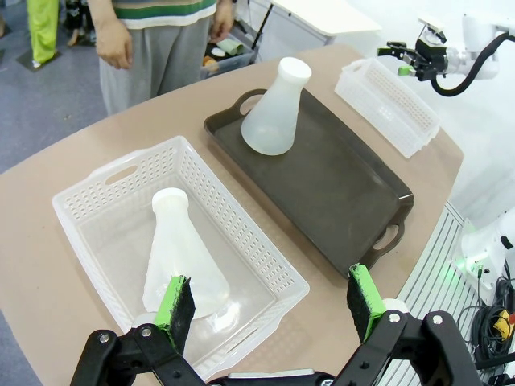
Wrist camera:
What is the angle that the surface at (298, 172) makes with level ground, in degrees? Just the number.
1

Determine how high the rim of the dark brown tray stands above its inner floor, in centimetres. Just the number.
2.4

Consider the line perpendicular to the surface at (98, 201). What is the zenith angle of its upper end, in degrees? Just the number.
82

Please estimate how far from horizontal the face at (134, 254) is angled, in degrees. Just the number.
1

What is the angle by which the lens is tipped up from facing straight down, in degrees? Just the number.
35

